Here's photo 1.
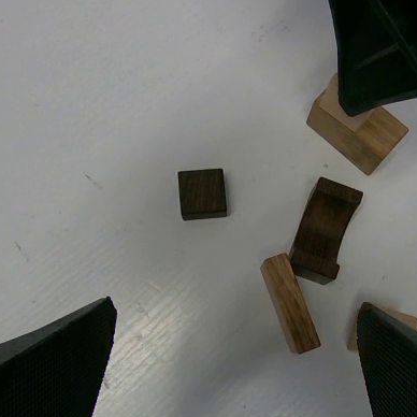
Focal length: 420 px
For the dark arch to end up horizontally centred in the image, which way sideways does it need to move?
left
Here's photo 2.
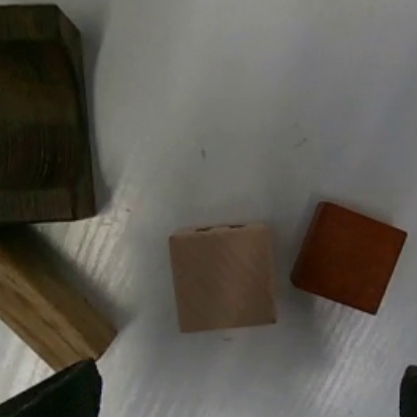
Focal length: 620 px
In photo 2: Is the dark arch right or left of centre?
left
